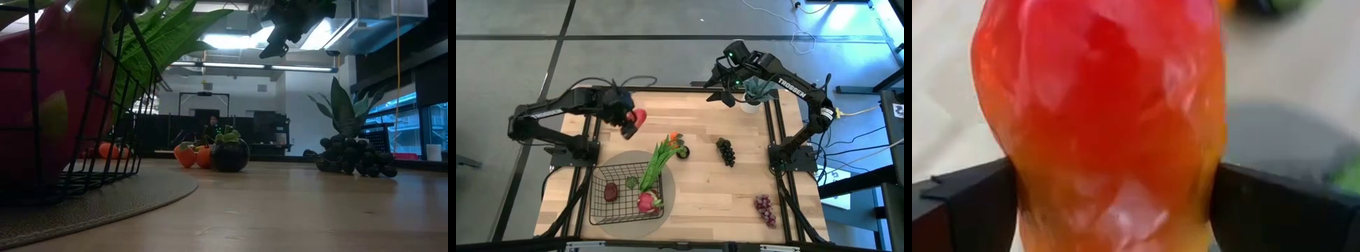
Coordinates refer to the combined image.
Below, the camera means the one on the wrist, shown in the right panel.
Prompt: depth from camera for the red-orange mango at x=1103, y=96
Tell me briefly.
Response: Somewhere near 9.6 cm.

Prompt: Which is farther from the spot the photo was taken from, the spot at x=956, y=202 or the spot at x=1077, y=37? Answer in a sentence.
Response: I'd go with the spot at x=1077, y=37.

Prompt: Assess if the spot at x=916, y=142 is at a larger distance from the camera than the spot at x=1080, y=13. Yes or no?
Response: yes

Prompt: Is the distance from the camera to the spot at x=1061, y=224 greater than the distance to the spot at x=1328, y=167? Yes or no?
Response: no

